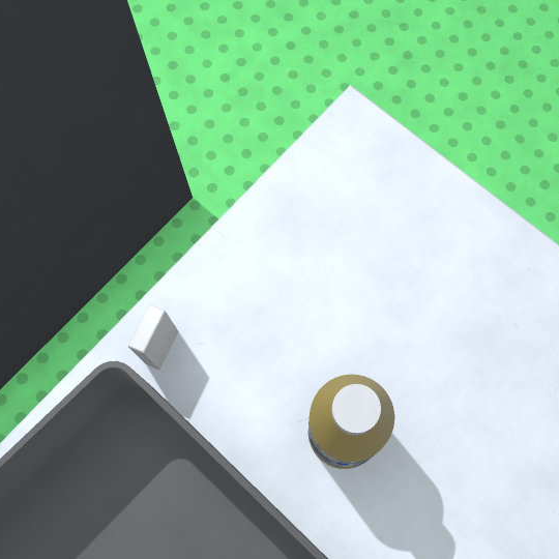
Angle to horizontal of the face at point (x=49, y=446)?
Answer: 90°
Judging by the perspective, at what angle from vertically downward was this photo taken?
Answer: 17°
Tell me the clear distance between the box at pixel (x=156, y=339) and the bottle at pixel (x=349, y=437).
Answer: 12.4 centimetres
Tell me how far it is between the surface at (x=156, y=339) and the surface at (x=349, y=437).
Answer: 16.9 centimetres
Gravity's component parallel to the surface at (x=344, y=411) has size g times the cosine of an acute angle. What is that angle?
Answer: 90°
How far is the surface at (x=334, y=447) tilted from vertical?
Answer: 29°
